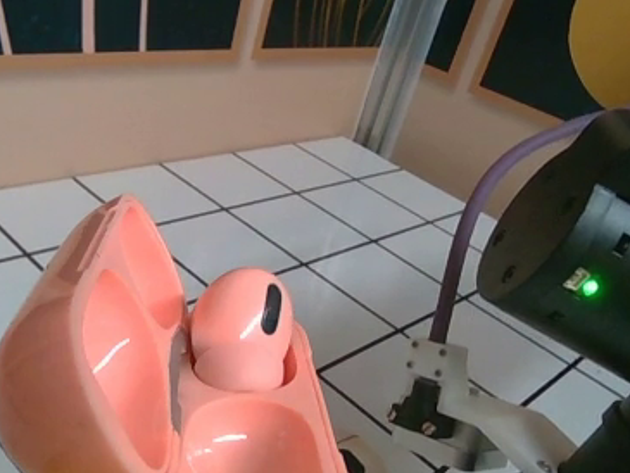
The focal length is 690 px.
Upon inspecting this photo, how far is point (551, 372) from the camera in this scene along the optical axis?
1.767ft

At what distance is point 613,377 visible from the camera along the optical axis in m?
0.557

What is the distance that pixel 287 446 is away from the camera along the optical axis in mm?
80

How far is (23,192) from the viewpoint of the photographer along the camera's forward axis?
1.809 ft

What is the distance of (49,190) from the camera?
56.4cm

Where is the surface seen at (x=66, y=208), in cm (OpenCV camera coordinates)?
(-20.6, -2.4, 54.9)

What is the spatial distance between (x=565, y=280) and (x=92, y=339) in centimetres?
17.0

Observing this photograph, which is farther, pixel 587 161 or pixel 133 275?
pixel 587 161

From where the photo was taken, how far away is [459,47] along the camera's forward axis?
0.849m

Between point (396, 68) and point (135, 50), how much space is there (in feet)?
1.267

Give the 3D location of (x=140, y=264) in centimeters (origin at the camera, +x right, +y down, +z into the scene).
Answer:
(-2.5, 0.4, 9.8)

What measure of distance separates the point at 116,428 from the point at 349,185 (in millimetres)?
706

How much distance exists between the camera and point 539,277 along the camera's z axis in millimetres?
207

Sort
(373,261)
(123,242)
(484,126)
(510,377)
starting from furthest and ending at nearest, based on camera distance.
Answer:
(484,126), (373,261), (510,377), (123,242)

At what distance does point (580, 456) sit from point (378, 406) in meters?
0.196

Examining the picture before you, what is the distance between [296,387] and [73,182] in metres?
0.549

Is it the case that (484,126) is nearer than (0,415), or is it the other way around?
(0,415)

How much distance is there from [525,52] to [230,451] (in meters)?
0.797

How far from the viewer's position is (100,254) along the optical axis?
7.7cm

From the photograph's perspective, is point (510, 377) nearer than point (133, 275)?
No

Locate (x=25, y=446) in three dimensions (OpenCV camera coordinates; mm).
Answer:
(-27, 20, 60)

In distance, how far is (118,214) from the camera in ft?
0.302

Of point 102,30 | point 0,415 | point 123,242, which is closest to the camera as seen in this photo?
point 0,415
